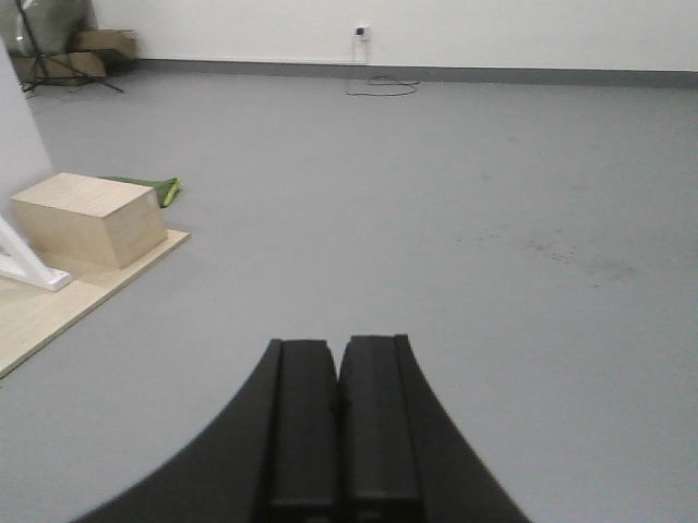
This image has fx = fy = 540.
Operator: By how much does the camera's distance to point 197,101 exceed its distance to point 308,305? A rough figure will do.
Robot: roughly 7 ft
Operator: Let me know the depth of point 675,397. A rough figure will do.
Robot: roughly 4 ft
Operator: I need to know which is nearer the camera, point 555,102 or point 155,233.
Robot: point 155,233
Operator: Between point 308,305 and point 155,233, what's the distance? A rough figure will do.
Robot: roughly 2 ft
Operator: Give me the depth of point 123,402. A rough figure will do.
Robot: roughly 4 ft
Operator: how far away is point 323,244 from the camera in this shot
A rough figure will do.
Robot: roughly 6 ft
